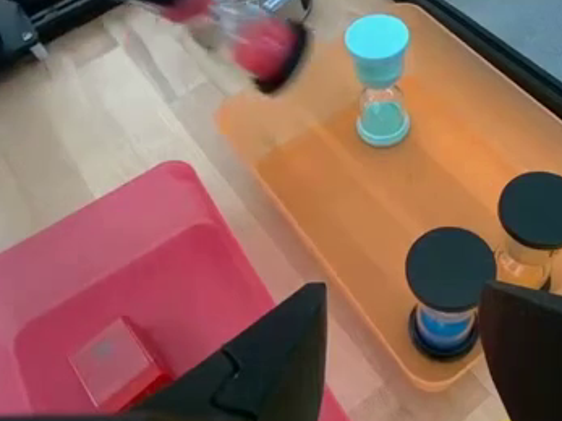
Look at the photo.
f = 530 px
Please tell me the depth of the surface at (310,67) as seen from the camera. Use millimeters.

around 495 mm

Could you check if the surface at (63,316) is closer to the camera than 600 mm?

yes

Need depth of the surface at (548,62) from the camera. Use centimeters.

around 144.1 cm

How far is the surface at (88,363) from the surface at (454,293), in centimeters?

around 23.8 cm

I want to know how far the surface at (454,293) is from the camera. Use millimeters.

around 251 mm

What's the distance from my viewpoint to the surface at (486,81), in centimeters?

around 40.8 cm

